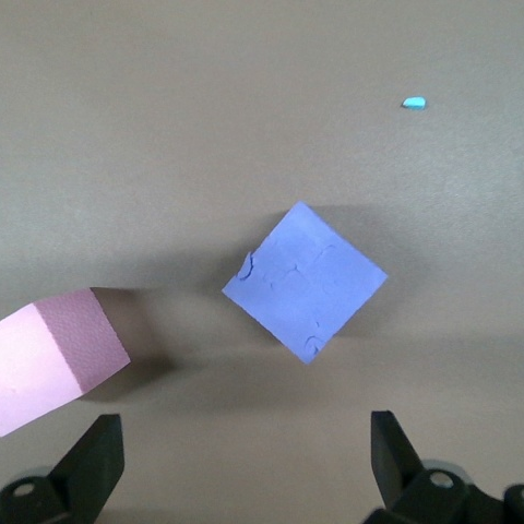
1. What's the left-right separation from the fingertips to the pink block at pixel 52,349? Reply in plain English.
The off-center distance of the pink block at pixel 52,349 from the gripper centerline is 11.3 centimeters left.
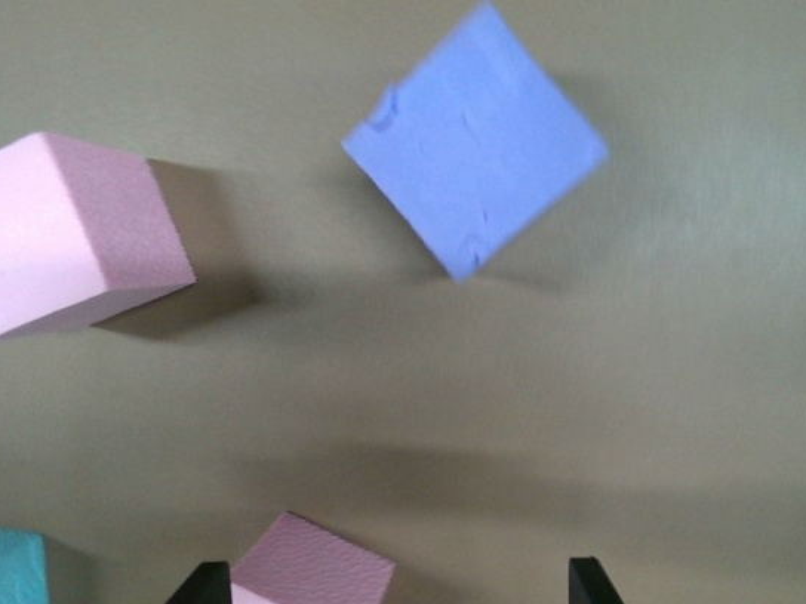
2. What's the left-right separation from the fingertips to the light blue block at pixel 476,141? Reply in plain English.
The off-center distance of the light blue block at pixel 476,141 from the gripper centerline is 2.3 centimeters right.
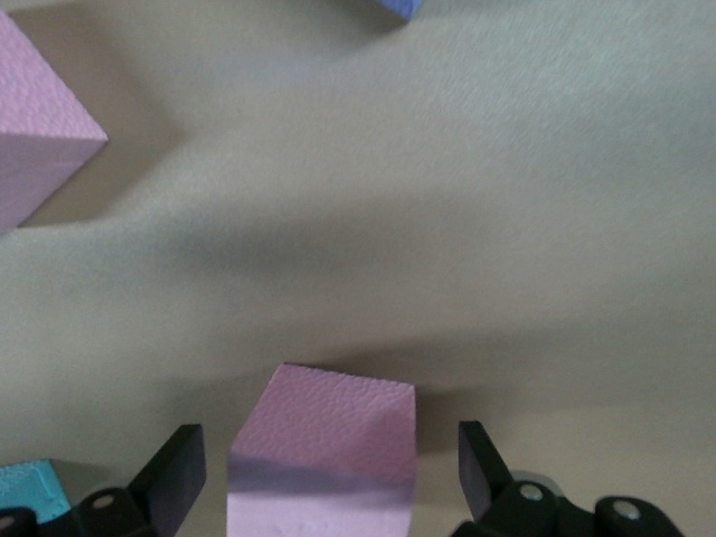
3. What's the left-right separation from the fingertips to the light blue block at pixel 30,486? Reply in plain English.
The off-center distance of the light blue block at pixel 30,486 from the gripper centerline is 14.7 centimeters left.
